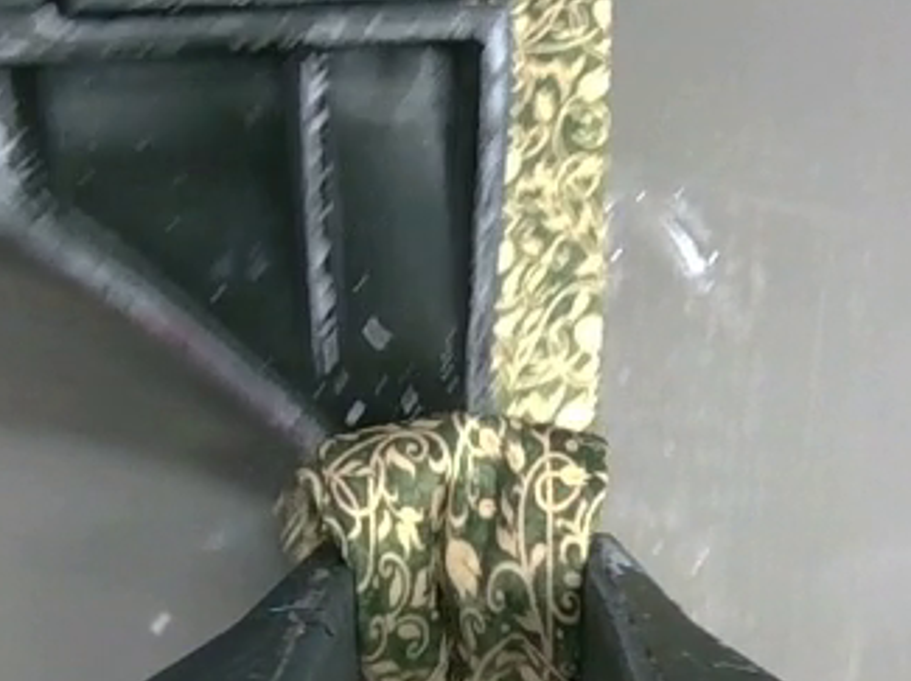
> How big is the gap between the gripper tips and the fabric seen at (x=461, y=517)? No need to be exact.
About 1 cm.
